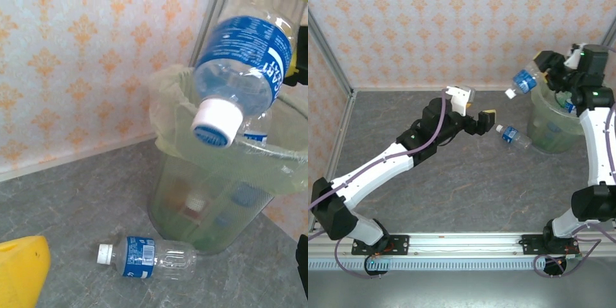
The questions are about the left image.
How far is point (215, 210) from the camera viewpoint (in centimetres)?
40.5

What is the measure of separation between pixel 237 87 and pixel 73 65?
0.439m

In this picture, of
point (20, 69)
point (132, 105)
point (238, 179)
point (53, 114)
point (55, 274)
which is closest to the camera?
point (238, 179)

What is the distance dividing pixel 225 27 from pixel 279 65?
0.047m

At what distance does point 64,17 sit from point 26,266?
1.570 feet

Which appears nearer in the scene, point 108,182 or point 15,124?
point 15,124

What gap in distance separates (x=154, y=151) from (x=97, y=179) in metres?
0.195

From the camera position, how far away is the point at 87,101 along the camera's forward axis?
0.595m

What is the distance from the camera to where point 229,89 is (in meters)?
0.166

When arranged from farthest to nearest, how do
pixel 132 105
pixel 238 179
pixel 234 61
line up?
pixel 132 105, pixel 238 179, pixel 234 61

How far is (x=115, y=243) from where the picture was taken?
47.2 cm

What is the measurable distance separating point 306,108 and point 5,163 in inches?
24.08

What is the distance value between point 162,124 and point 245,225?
23.9 cm

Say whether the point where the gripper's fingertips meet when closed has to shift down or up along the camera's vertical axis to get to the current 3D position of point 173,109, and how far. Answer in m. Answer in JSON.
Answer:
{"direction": "up", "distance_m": 0.099}

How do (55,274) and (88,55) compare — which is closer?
(55,274)

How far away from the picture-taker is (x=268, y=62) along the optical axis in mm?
162

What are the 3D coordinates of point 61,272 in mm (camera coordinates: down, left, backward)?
(191, 148, -410)

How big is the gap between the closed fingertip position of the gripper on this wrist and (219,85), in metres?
0.118

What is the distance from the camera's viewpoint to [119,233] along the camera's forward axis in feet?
1.605

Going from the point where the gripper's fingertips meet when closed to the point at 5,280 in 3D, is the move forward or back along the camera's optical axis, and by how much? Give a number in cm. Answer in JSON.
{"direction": "back", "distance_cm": 1.9}

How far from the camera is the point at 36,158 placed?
59.5 cm

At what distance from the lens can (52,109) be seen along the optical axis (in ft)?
1.806

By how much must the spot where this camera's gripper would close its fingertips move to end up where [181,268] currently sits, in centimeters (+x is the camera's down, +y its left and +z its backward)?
(15.2, -3.9, -31.4)

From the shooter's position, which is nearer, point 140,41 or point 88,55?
point 88,55

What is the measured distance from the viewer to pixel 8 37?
1.381 ft

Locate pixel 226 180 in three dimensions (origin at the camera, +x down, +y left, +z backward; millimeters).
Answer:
(39, -105, -359)

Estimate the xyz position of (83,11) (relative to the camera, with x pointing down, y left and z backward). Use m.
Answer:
(-0.261, 0.130, -0.468)
